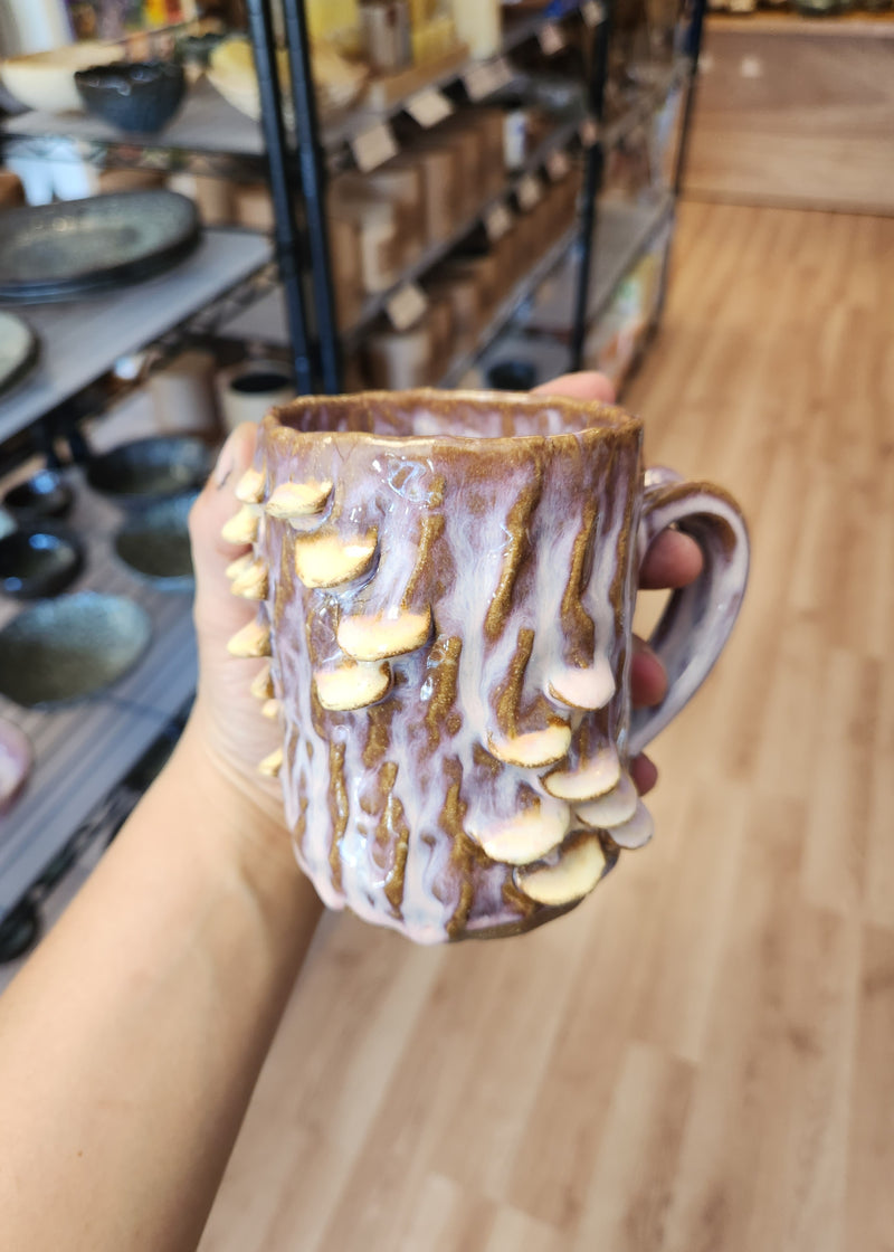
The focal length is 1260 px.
Operator: Compute the norm of the vector from the mug handle at pixel 697,601 to the uneven mug rim at pixel 450,398. Report lengths in cm.
Robot: 8 cm
Operator: What's the span of the mug handle along its longest direction (cm)?
Robot: 6 cm
Operator: Does a 5 cm opening suffice to grasp the mug handle across its width?
Robot: Yes
Operator: From the image, estimate how long the uneven mug rim at pixel 450,398 really is. Report lengths in cm.
Robot: 8 cm
Operator: Quick one: depth of the mug handle (cm)?
Robot: 30 cm
